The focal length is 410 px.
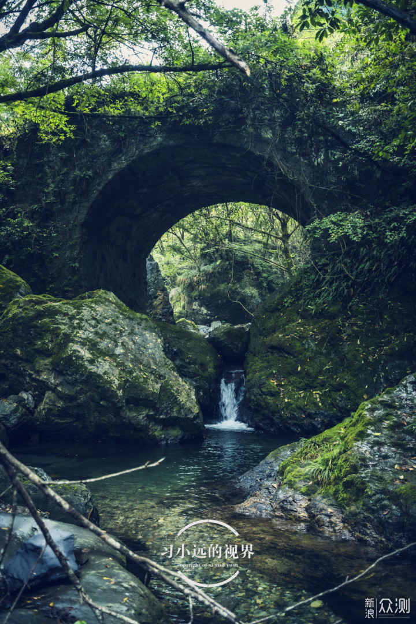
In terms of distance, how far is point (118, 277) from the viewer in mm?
12625

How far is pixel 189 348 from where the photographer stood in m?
10.5

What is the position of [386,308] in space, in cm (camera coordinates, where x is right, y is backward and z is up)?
(381, -875, 8)

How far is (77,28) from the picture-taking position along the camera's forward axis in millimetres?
7078

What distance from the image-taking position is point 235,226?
16.9m

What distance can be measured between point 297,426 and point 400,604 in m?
5.42

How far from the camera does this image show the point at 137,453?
22.2 ft

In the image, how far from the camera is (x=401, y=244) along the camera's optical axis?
8.45m

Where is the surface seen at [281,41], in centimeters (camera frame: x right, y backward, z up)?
(151, -838, 554)

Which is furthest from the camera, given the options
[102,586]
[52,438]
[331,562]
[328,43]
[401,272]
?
[328,43]

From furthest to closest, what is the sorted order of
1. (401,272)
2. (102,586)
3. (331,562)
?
(401,272), (331,562), (102,586)

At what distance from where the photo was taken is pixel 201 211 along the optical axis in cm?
1606

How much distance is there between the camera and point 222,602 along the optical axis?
2711 millimetres

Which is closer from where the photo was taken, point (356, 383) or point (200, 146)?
point (356, 383)

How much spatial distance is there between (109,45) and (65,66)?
0.91 metres

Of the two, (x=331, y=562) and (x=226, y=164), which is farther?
(x=226, y=164)

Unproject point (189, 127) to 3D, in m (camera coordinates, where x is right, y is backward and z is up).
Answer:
(-0.46, -9.96, 4.49)

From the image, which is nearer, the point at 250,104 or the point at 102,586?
the point at 102,586

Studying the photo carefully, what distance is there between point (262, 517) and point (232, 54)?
4188mm

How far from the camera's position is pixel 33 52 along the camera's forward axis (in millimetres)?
7520

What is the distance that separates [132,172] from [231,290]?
916cm

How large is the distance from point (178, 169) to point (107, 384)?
6.52 m

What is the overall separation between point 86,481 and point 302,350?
314 inches
